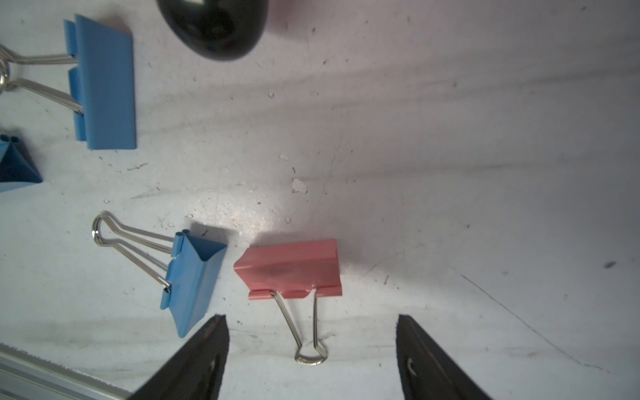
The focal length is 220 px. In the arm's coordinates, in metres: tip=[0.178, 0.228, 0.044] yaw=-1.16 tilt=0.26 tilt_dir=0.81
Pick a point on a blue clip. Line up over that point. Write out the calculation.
Blue clip: pixel (196, 253)
Where the gripper would land: (318, 298)
Offset right in the picture ≈ -0.061 m
Offset up in the picture ≈ 0.020 m
Picture right, in the arm's axes = (cos(yaw), sin(yaw)) = (cos(-1.16), sin(-1.16)) = (0.399, -0.917)
Picture up, in the arm's axes = (-sin(yaw), cos(yaw)) = (0.917, 0.399)
Move = offset right · picture right + offset up · picture up = -0.061 · (0.399, -0.917) + 0.020 · (0.917, 0.399) = (-0.006, 0.064) m
Goal = tip + move = (0.178, 0.228) + (-0.006, 0.064) = (0.172, 0.292) m
Distance to move = √((-0.006)² + 0.064²) = 0.064 m
Lined up to begin with (within 0.02 m)? 0.064 ≥ 0.02, so no
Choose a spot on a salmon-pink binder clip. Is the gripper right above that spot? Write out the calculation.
Salmon-pink binder clip: pixel (285, 270)
Where the gripper would land: (318, 298)
Offset right in the picture ≈ -0.016 m
Offset up in the picture ≈ 0.014 m
Picture right, in the arm's axes = (cos(yaw), sin(yaw)) = (cos(-1.16), sin(-1.16)) = (0.399, -0.917)
Picture up, in the arm's axes = (-sin(yaw), cos(yaw)) = (0.917, 0.399)
Move = offset right · picture right + offset up · picture up = -0.016 · (0.399, -0.917) + 0.014 · (0.917, 0.399) = (0.006, 0.020) m
Goal = tip + move = (0.178, 0.228) + (0.006, 0.020) = (0.184, 0.248) m
Distance to move = √(0.006² + 0.020²) = 0.021 m
Lined up (within 0.02 m)? 0.021 ≥ 0.02, so no
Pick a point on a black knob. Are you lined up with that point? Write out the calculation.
Black knob: pixel (218, 27)
Where the gripper would land: (318, 298)
Offset right in the picture ≈ -0.027 m
Offset up in the picture ≈ 0.101 m
Picture right, in the arm's axes = (cos(yaw), sin(yaw)) = (cos(-1.16), sin(-1.16)) = (0.399, -0.917)
Picture up, in the arm's axes = (-sin(yaw), cos(yaw)) = (0.917, 0.399)
Move = offset right · picture right + offset up · picture up = -0.027 · (0.399, -0.917) + 0.101 · (0.917, 0.399) = (0.082, 0.065) m
Goal = tip + move = (0.178, 0.228) + (0.082, 0.065) = (0.260, 0.293) m
Distance to move = √(0.082² + 0.065²) = 0.105 m
Lined up (within 0.02 m)? 0.105 ≥ 0.02, so no
